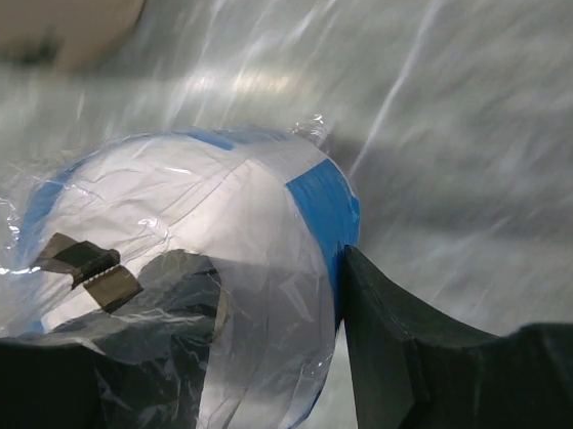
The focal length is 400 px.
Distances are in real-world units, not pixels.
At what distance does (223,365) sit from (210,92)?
0.164 m

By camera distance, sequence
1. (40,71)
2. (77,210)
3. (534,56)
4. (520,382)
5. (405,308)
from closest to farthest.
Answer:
1. (520,382)
2. (405,308)
3. (77,210)
4. (534,56)
5. (40,71)

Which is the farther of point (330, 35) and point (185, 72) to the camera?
point (185, 72)

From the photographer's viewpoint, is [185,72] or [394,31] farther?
[185,72]

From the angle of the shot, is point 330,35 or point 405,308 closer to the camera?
point 405,308

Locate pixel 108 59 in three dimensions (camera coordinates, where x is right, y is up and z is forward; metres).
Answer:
(-0.107, 0.093, 0.240)

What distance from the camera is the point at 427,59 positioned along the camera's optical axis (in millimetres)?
200

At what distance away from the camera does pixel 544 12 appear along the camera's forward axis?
0.183 metres

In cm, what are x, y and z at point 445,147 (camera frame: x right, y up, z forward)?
(8.3, 3.5, 20.7)

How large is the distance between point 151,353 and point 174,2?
0.209 meters

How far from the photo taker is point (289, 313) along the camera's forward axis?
4.82 inches

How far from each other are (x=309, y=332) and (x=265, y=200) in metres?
0.043

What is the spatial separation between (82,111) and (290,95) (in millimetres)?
135

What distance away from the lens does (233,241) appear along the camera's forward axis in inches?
4.59

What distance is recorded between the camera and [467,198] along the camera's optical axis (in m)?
0.210

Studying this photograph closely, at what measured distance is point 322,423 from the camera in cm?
26.4

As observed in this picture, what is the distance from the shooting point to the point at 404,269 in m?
0.228

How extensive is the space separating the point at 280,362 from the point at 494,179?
15.2cm

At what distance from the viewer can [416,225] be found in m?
0.220

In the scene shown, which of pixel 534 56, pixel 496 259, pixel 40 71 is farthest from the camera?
pixel 40 71

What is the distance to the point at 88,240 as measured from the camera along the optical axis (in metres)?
0.118

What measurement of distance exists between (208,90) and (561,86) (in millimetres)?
182

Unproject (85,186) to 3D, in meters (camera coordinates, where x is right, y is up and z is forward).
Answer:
(-0.063, 0.009, 0.127)
